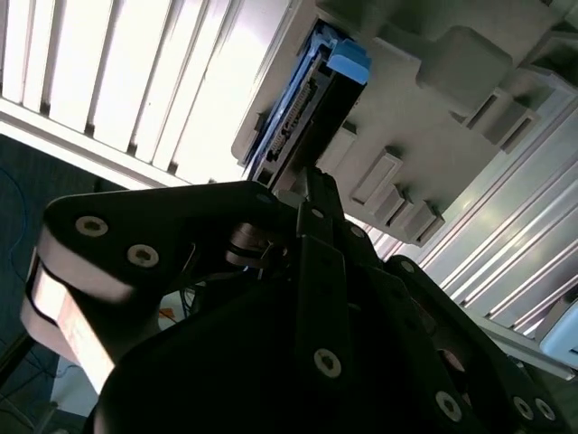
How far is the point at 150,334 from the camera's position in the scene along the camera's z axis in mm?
73

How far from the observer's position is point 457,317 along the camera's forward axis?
105mm

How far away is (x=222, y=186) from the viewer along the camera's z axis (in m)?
0.11

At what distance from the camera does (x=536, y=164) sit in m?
0.32

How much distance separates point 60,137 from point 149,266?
0.33 meters

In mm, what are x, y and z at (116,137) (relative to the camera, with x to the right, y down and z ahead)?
(-158, -71, 326)

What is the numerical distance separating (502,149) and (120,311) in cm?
30.7

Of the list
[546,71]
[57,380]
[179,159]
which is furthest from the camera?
[57,380]

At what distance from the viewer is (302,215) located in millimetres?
118

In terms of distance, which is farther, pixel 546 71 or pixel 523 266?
pixel 523 266

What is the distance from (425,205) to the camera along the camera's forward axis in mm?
334

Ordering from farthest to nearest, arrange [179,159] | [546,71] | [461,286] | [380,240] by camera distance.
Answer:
[461,286]
[380,240]
[179,159]
[546,71]

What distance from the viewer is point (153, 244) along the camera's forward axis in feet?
0.26

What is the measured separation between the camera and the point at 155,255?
77mm

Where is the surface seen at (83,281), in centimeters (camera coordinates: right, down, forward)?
(-4.1, 1.3, 7.1)

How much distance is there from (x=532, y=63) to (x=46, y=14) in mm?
371

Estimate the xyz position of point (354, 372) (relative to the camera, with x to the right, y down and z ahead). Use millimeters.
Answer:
(12, 29, 66)

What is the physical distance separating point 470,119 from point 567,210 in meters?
0.16

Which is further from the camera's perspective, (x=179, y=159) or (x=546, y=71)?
(x=179, y=159)

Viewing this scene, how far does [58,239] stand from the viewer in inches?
2.76

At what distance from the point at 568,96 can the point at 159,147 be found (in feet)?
1.15

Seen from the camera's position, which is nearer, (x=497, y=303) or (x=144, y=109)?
(x=144, y=109)

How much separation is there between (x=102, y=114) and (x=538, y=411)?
350 mm
